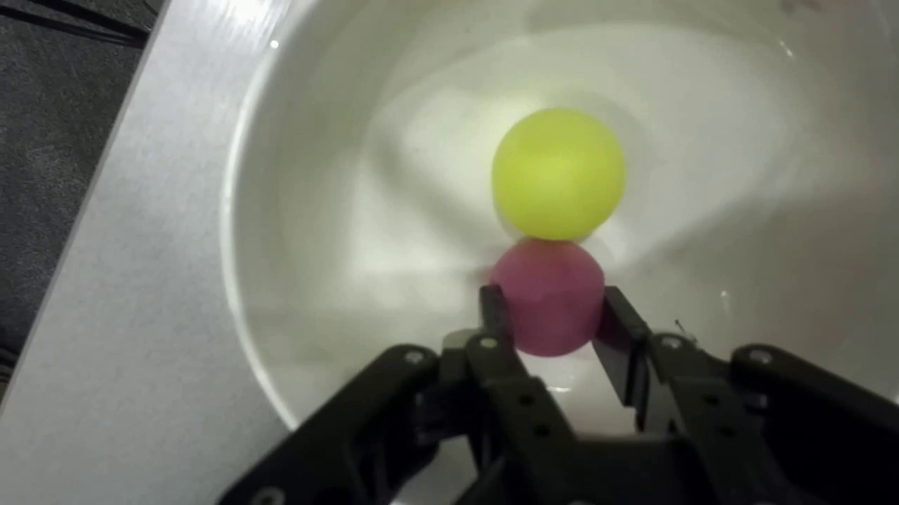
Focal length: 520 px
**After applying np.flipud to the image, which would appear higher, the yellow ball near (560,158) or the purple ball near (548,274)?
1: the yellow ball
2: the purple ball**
2

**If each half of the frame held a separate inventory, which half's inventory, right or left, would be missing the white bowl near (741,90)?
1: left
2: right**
1

